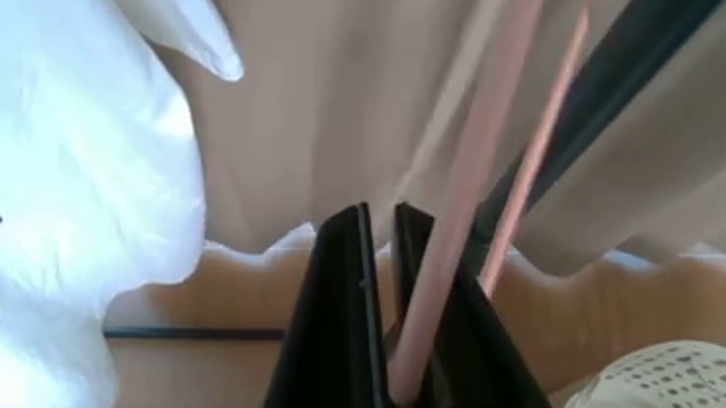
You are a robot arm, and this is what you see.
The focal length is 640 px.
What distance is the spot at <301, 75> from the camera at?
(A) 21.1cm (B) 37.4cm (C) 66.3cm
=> (C) 66.3cm
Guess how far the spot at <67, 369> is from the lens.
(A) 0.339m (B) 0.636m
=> (B) 0.636m
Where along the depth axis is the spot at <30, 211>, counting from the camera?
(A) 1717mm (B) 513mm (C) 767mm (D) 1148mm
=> (B) 513mm
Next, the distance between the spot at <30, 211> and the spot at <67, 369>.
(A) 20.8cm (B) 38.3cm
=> (A) 20.8cm
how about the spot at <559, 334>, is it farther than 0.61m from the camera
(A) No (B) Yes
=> (B) Yes
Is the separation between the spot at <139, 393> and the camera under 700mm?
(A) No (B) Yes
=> (A) No
